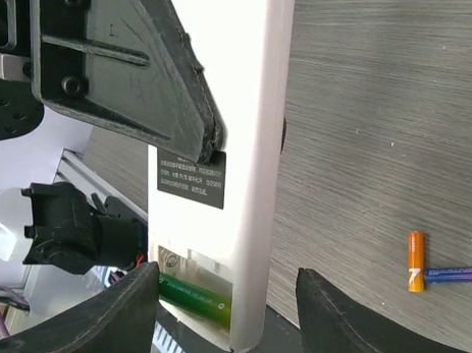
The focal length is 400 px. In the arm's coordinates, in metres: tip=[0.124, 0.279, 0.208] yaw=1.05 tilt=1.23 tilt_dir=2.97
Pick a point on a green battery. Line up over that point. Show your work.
Green battery: at (195, 299)
Going straight down, the gripper lands at: (226, 275)
Error right in the image ≈ -0.001 m
Error up in the image ≈ -0.009 m
Image right, in the arm's axes = (cos(yaw), sin(yaw)) = (cos(1.05), sin(1.05)) = (0.498, 0.867)
Image up, in the arm's axes = (-sin(yaw), cos(yaw)) = (-0.867, 0.498)
Move = error right · image right + error up · image up = -0.001 · (0.498, 0.867) + (-0.009) · (-0.867, 0.498) = (0.007, -0.005) m
Goal = tip + move = (0.124, 0.279) + (0.007, -0.005) = (0.131, 0.274) m
Length of the move = √(0.007² + (-0.005)²) = 0.009 m
Already lined up (within 0.02 m)? 0.009 < 0.02, so yes
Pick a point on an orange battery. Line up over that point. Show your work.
Orange battery: at (417, 238)
Going straight down, the gripper lands at: (226, 275)
Error right in the image ≈ 0.006 m
Error up in the image ≈ 0.039 m
Image right, in the arm's axes = (cos(yaw), sin(yaw)) = (cos(1.05), sin(1.05)) = (0.498, 0.867)
Image up, in the arm's axes = (-sin(yaw), cos(yaw)) = (-0.867, 0.498)
Move = error right · image right + error up · image up = 0.006 · (0.498, 0.867) + 0.039 · (-0.867, 0.498) = (-0.031, 0.025) m
Goal = tip + move = (0.124, 0.279) + (-0.031, 0.025) = (0.093, 0.304) m
Length of the move = √((-0.031)² + 0.025²) = 0.040 m
Already lined up (within 0.02 m)? 0.040 ≥ 0.02, so no
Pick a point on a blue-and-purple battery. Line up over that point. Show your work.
Blue-and-purple battery: at (458, 274)
Going straight down, the gripper lands at: (226, 275)
Error right in the image ≈ 0.030 m
Error up in the image ≈ 0.012 m
Image right, in the arm's axes = (cos(yaw), sin(yaw)) = (cos(1.05), sin(1.05)) = (0.498, 0.867)
Image up, in the arm's axes = (-sin(yaw), cos(yaw)) = (-0.867, 0.498)
Move = error right · image right + error up · image up = 0.030 · (0.498, 0.867) + 0.012 · (-0.867, 0.498) = (0.005, 0.032) m
Goal = tip + move = (0.124, 0.279) + (0.005, 0.032) = (0.129, 0.311) m
Length of the move = √(0.005² + 0.032²) = 0.032 m
Already lined up (within 0.02 m)? 0.032 ≥ 0.02, so no
